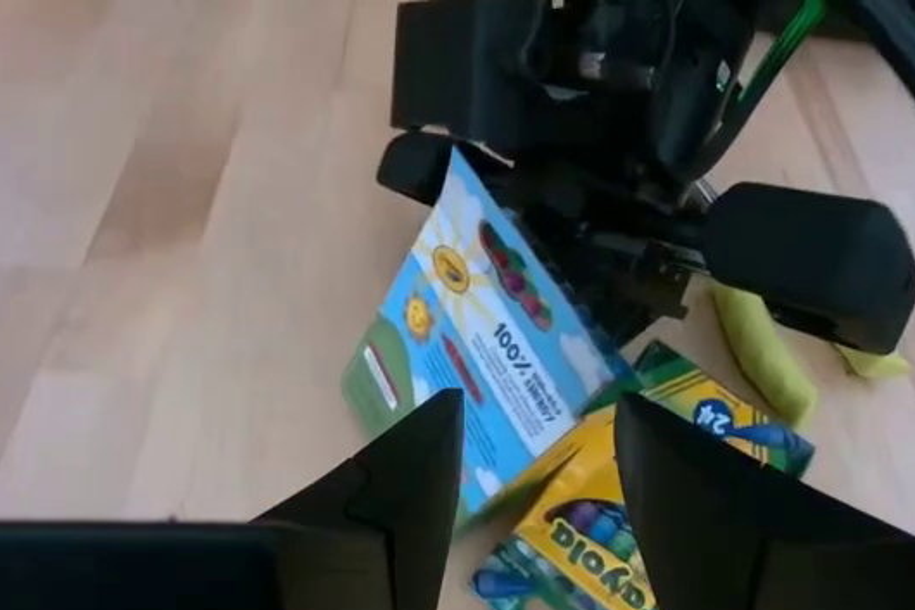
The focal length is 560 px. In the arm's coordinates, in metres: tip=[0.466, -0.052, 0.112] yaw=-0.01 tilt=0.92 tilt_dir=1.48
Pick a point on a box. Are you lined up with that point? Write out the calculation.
Box: pixel (482, 329)
Going straight down, the gripper lands at: (481, 535)
Error right in the picture ≈ -0.008 m
Error up in the picture ≈ 0.032 m
Picture right, in the arm's axes = (cos(yaw), sin(yaw)) = (cos(-0.01), sin(-0.01)) = (1.000, -0.010)
Picture up, in the arm's axes = (-sin(yaw), cos(yaw)) = (0.010, 1.000)
Move = error right × picture right + error up × picture up = -0.008 × (1.000, -0.010) + 0.032 × (0.010, 1.000) = (-0.008, 0.032) m
Goal = tip + move = (0.466, -0.052) + (-0.008, 0.032) = (0.458, -0.020) m
Distance to move = √((-0.008)² + 0.032²) = 0.033 m
Lined up (within 0.02 m)? 0.033 ≥ 0.02, so no
